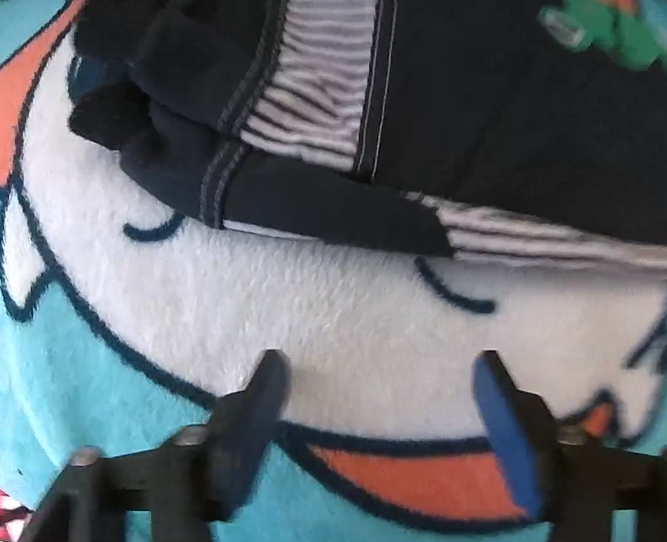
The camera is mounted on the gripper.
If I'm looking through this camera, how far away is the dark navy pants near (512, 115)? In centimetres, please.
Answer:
14.2 centimetres
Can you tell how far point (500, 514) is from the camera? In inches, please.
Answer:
4.9 inches
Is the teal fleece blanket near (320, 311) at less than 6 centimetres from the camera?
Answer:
Nope
